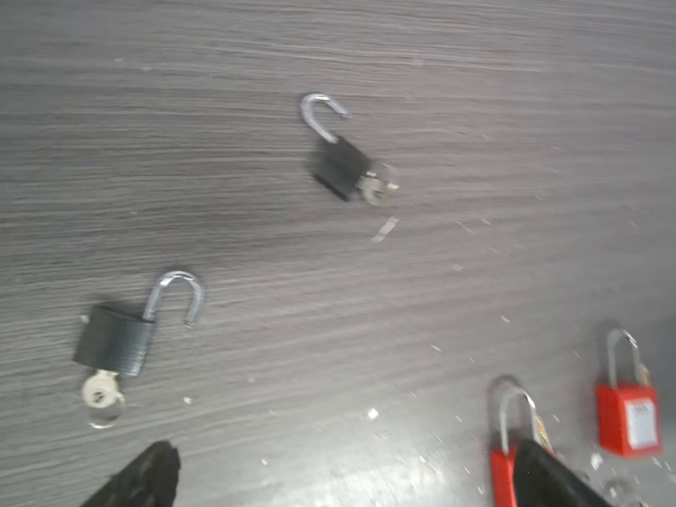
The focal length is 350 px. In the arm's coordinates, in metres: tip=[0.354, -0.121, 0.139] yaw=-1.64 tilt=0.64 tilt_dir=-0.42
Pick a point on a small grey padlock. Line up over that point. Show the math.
Small grey padlock: pixel (346, 170)
Going straight down, the gripper lands at: (285, 380)
Gap right in the image: about 0.035 m
Gap up in the image: about 0.126 m
Image right, in the arm's axes = (cos(yaw), sin(yaw)) = (cos(-1.64), sin(-1.64)) = (-0.069, -0.998)
Image up, in the arm's axes = (-sin(yaw), cos(yaw)) = (0.998, -0.069)
Move = gap right * image right + gap up * image up = 0.035 * (-0.069, -0.998) + 0.126 * (0.998, -0.069) = (0.123, -0.044) m
Target = tip + move = (0.354, -0.121) + (0.123, -0.044) = (0.477, -0.165) m
Distance to move = sqrt(0.123^2 + (-0.044)^2) = 0.131 m
Lined up before the move (within 0.02 m)? 0.131 >= 0.02, so no
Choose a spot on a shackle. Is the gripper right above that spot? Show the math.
Shackle: pixel (170, 275)
Going straight down, the gripper lands at: (285, 380)
Gap right in the image: about -0.068 m
Gap up in the image: about 0.060 m
Image right, in the arm's axes = (cos(yaw), sin(yaw)) = (cos(-1.64), sin(-1.64)) = (-0.069, -0.998)
Image up, in the arm's axes = (-sin(yaw), cos(yaw)) = (0.998, -0.069)
Move = gap right * image right + gap up * image up = -0.068 * (-0.069, -0.998) + 0.060 * (0.998, -0.069) = (0.065, 0.064) m
Target = tip + move = (0.354, -0.121) + (0.065, 0.064) = (0.419, -0.057) m
Distance to move = sqrt(0.065^2 + 0.064^2) = 0.091 m
Lined up (within 0.02 m)? 0.091 >= 0.02, so no
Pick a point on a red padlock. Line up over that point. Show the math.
Red padlock: pixel (625, 400)
Going straight down, the gripper lands at: (285, 380)
Gap right in the image: about 0.253 m
Gap up in the image: about -0.024 m
Image right, in the arm's axes = (cos(yaw), sin(yaw)) = (cos(-1.64), sin(-1.64)) = (-0.069, -0.998)
Image up, in the arm's axes = (-sin(yaw), cos(yaw)) = (0.998, -0.069)
Move = gap right * image right + gap up * image up = 0.253 * (-0.069, -0.998) + (-0.024) * (0.998, -0.069) = (-0.041, -0.251) m
Target = tip + move = (0.354, -0.121) + (-0.041, -0.251) = (0.313, -0.372) m
Distance to move = sqrt((-0.041)^2 + (-0.251)^2) = 0.254 m
Lined up before the move (within 0.02 m)? 0.254 >= 0.02, so no
